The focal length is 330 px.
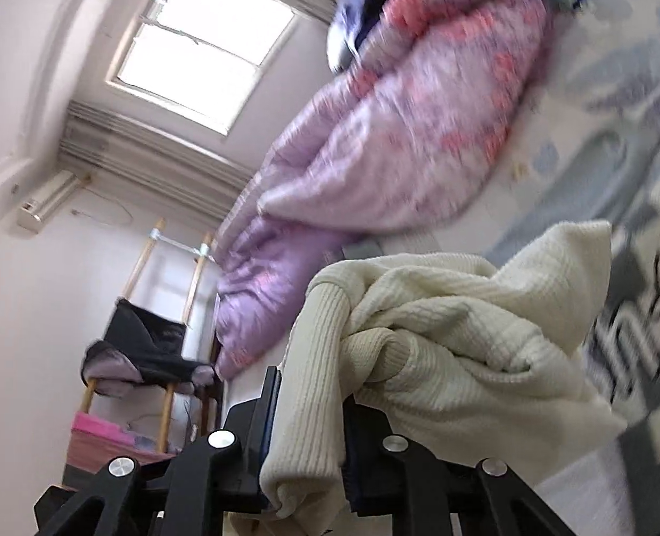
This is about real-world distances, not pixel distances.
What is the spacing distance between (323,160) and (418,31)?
44.3 centimetres

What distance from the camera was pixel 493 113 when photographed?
0.518 meters

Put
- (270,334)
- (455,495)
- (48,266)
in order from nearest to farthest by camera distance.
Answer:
(455,495) → (270,334) → (48,266)

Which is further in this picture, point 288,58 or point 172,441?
point 288,58

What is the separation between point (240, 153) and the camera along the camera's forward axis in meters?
3.085

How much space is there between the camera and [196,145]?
293.5 cm

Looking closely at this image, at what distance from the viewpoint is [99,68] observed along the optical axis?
7.324 feet

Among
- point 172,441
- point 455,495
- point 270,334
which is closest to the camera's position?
point 455,495

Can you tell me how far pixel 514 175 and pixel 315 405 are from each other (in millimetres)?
588

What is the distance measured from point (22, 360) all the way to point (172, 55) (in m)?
2.946

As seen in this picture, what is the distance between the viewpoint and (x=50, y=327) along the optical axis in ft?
5.364

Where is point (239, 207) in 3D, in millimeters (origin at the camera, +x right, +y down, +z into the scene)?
(-405, -277, 1436)

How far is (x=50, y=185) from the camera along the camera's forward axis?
2.252 meters

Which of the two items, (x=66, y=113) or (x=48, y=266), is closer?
(x=48, y=266)

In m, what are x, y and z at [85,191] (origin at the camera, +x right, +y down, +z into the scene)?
(-2.549, -0.885, 2.729)

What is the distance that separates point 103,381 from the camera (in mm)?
1452

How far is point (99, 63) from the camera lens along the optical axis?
7.201 ft

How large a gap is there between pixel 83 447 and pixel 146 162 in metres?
2.712

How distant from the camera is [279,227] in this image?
1.097 m

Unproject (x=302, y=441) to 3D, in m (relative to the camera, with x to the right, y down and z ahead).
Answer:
(-0.006, 0.041, 0.070)

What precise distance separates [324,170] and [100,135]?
3.066 m

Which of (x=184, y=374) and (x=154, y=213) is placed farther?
(x=154, y=213)

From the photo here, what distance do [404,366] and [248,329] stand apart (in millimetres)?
998
